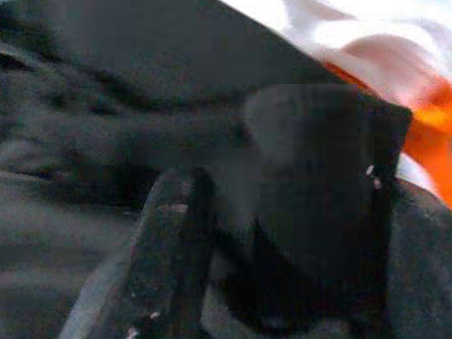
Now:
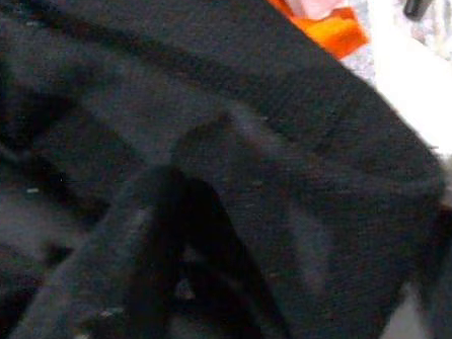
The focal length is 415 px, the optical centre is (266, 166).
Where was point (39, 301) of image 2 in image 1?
on the gripper
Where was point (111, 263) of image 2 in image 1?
on the gripper
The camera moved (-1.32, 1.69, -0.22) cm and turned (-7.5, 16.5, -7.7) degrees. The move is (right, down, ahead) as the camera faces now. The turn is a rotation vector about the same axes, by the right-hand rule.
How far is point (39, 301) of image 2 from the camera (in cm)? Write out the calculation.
Same point in image 1: it moves with the camera, so can't triangulate
Estimated depth: about 6.2 cm
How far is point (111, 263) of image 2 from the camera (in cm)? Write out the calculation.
Same point in image 1: it moves with the camera, so can't triangulate
Estimated depth: about 6.4 cm
